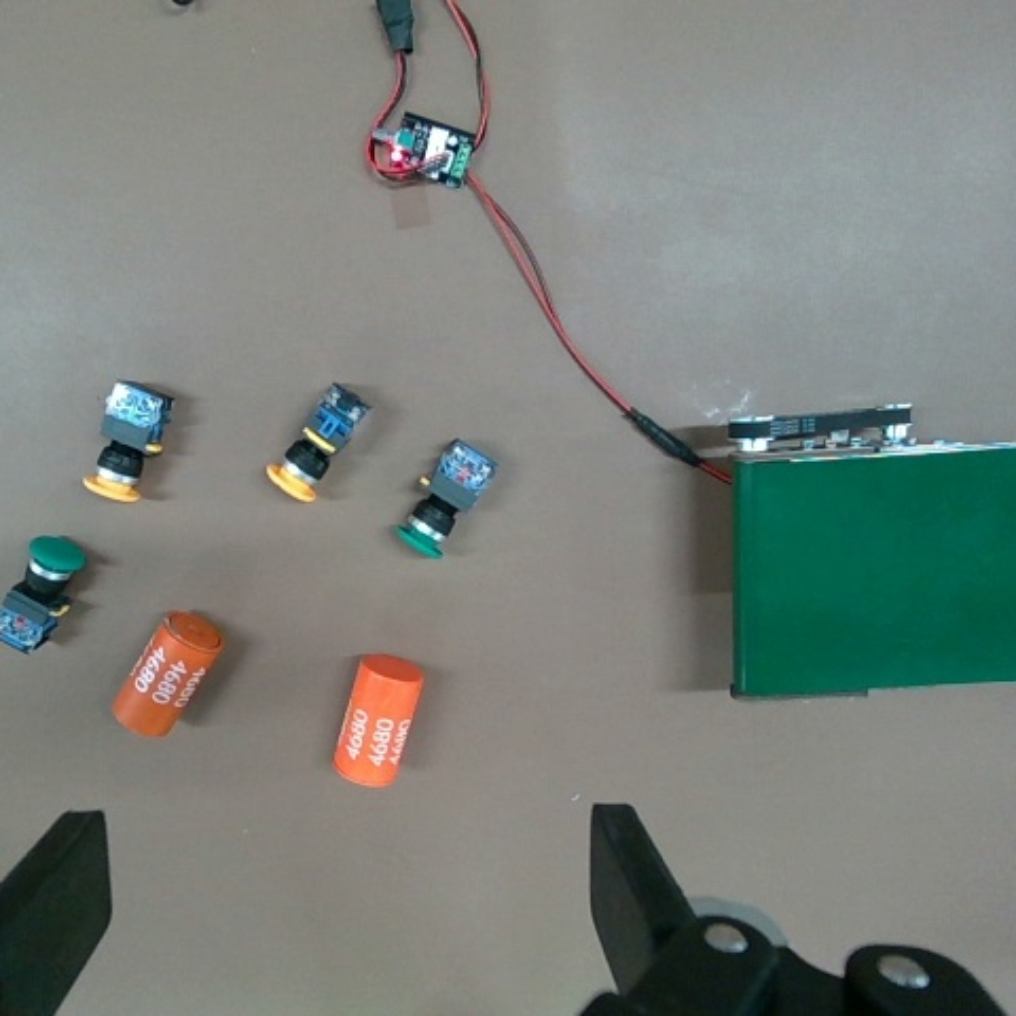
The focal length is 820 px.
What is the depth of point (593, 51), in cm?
52.1
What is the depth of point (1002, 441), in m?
0.55
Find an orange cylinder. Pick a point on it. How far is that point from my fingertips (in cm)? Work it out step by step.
Where the fingertips would meet: at (355, 827), depth: about 16.4 cm
Orange cylinder: at (180, 650), depth: about 55.9 cm
Ahead = object depth - fingertip depth = 55.9 - 16.4 = 39.5 cm
Right of the fingertips: about -14.4 cm
Down from the fingertips: about 2.9 cm
Distance = sqrt(ahead^2 + right^2 + down^2) = sqrt(39.5^2 + (-14.4)^2 + 2.9^2) = 42.1 cm
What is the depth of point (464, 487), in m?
0.54
